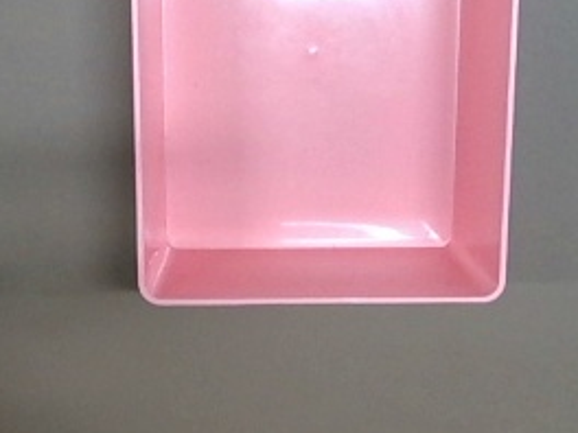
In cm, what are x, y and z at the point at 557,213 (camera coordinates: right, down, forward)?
(20.4, -0.4, 66.4)

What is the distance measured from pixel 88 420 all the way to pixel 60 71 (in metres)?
0.282

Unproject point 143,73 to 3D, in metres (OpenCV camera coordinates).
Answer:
(-0.097, -0.096, 0.555)

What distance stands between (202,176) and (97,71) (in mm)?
111

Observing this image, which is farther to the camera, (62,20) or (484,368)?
(484,368)

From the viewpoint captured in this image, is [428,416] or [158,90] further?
[428,416]

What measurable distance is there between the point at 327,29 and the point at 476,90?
0.379 ft

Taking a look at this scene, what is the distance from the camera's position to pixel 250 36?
0.617 meters

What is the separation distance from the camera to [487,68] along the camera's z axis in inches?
22.97

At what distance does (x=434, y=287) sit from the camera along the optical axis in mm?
591

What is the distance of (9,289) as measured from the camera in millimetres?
654

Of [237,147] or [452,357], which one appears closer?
[237,147]

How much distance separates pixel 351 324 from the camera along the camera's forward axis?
2.221 ft

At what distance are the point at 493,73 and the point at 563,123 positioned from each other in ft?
0.337

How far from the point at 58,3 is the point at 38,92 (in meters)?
0.068

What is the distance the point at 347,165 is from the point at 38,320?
0.886 feet

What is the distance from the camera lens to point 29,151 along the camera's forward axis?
629 millimetres

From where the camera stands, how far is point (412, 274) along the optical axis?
61.5cm

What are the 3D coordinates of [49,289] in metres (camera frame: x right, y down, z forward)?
(-0.188, 0.057, 0.656)

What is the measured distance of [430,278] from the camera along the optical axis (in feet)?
1.992

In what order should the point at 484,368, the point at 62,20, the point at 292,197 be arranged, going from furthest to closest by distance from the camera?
1. the point at 484,368
2. the point at 292,197
3. the point at 62,20

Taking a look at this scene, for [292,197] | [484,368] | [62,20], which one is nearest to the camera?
[62,20]

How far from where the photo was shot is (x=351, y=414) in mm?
696
